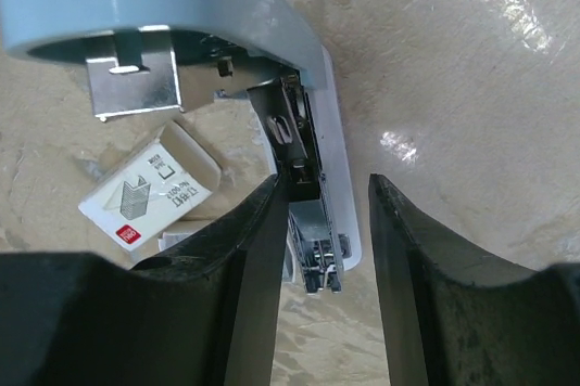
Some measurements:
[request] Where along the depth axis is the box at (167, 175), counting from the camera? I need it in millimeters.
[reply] That's 167 millimeters.
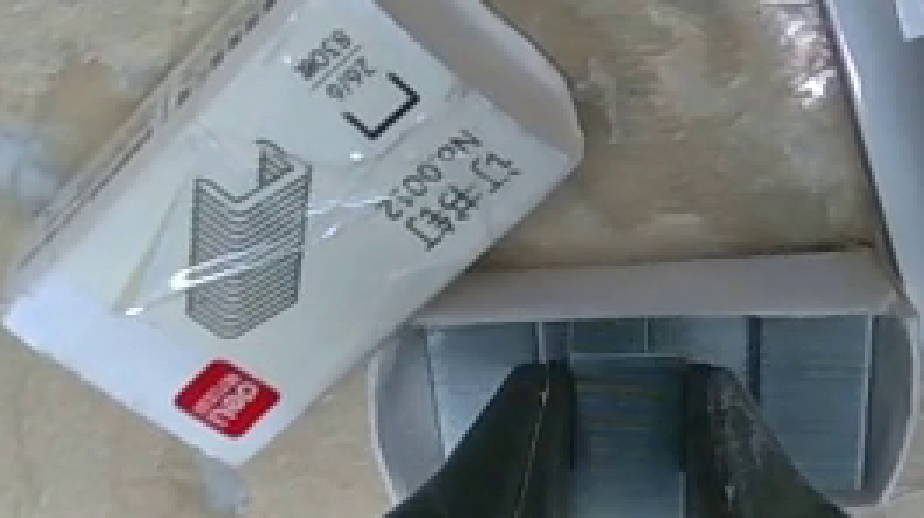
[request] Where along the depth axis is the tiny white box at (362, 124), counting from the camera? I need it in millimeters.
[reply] That's 128 millimeters.
